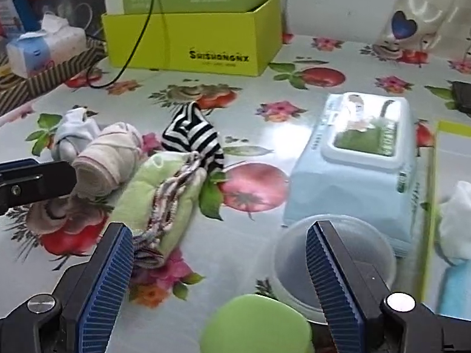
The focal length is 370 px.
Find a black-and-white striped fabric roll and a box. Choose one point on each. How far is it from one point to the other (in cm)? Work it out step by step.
Black-and-white striped fabric roll: at (189, 130), depth ≈ 35.3 cm
Box: at (226, 43), depth ≈ 52.3 cm
Gap in the image plane ≈ 13.2 cm
Depth gap = 52.3 - 35.3 = 17.0 cm
Total distance = √(gap in the image plane² + depth gap²) = √(13.2² + 17.0²) = 21.5 cm
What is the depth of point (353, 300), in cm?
7.7
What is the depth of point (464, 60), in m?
0.518
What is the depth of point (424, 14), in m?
0.503
